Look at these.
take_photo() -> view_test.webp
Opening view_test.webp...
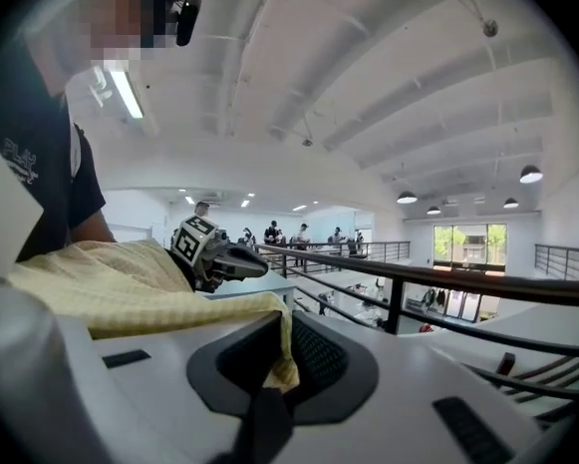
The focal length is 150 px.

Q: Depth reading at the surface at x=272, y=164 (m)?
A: Approx. 3.60 m.
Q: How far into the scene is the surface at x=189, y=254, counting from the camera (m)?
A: Approx. 0.26 m.
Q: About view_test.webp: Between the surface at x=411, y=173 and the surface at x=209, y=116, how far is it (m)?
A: Approx. 6.19 m.
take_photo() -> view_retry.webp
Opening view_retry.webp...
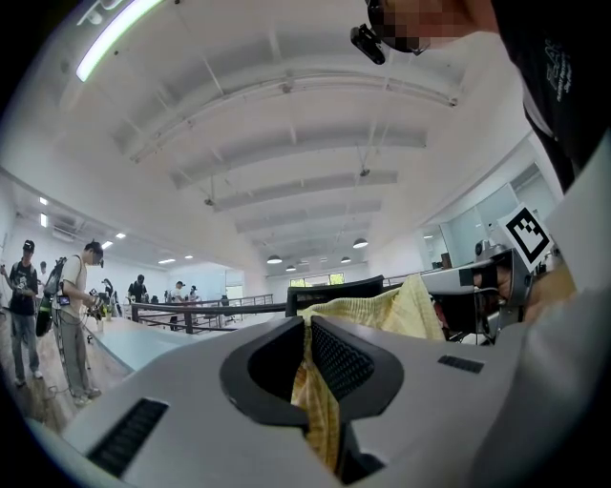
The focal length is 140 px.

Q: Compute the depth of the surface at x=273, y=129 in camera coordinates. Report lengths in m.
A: Approx. 2.14 m.
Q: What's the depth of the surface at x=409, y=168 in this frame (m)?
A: Approx. 3.19 m.
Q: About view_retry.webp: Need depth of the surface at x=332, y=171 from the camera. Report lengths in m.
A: Approx. 3.48 m.
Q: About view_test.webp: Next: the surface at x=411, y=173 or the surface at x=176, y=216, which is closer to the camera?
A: The surface at x=411, y=173.
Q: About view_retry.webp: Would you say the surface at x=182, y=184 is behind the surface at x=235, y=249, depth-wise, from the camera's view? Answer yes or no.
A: No.
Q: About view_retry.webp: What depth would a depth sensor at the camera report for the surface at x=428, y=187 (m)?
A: Approx. 2.81 m.
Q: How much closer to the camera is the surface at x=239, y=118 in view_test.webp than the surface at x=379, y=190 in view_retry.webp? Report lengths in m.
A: 1.91 m.
